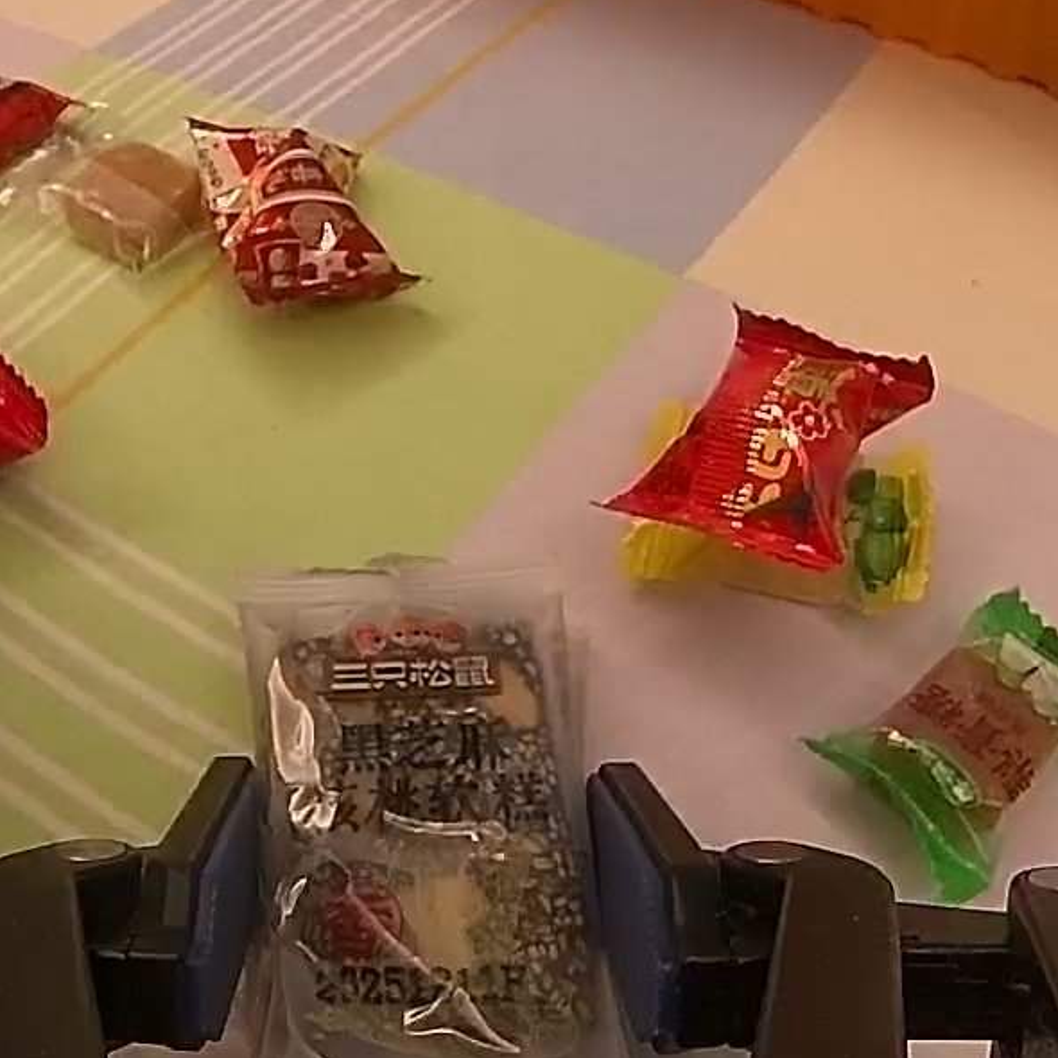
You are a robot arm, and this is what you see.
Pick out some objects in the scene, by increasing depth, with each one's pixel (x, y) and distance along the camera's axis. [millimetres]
1. yellow wrapped candy: [886, 506], 190 mm
2. clear wrapped brown candy: [130, 203], 239 mm

